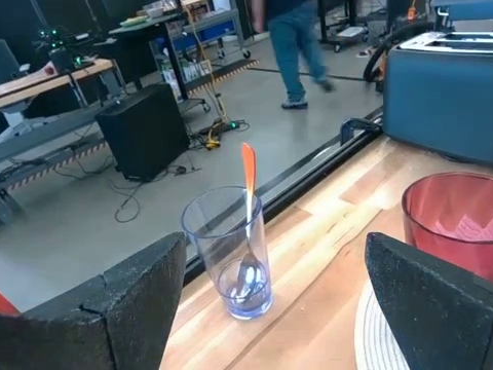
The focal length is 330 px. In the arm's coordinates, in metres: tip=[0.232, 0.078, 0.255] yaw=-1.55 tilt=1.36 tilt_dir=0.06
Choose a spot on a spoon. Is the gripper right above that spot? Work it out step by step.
Spoon: at (249, 231)
Where the gripper would land: below the image
Offset right in the image ≈ -0.033 m
Offset up in the image ≈ 0.177 m
Image right, in the arm's axes = (cos(yaw), sin(yaw)) = (cos(-1.55), sin(-1.55)) = (0.021, -1.000)
Image up, in the arm's axes = (-sin(yaw), cos(yaw)) = (1.000, 0.021)
Move = offset right × image right + offset up × image up = -0.033 × (0.021, -1.000) + 0.177 × (1.000, 0.021) = (0.176, 0.037) m
Goal = tip + move = (0.232, 0.078) + (0.176, 0.037) = (0.408, 0.115) m
Distance to move = √(0.176² + 0.037²) = 0.180 m
Lined up (within 0.02 m)? 0.180 ≥ 0.02, so no
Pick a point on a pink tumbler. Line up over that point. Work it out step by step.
Pink tumbler: at (467, 226)
Where the gripper would land: below the image
Offset right in the image ≈ 0.168 m
Offset up in the image ≈ 0.156 m
Image right, in the arm's axes = (cos(yaw), sin(yaw)) = (cos(-1.55), sin(-1.55)) = (0.021, -1.000)
Image up, in the arm's axes = (-sin(yaw), cos(yaw)) = (1.000, 0.021)
Move = offset right × image right + offset up × image up = 0.168 × (0.021, -1.000) + 0.156 × (1.000, 0.021) = (0.160, -0.165) m
Goal = tip + move = (0.232, 0.078) + (0.160, -0.165) = (0.392, -0.087) m
Distance to move = √(0.160² + (-0.165)²) = 0.230 m
Already lined up (within 0.02 m)? 0.230 ≥ 0.02, so no
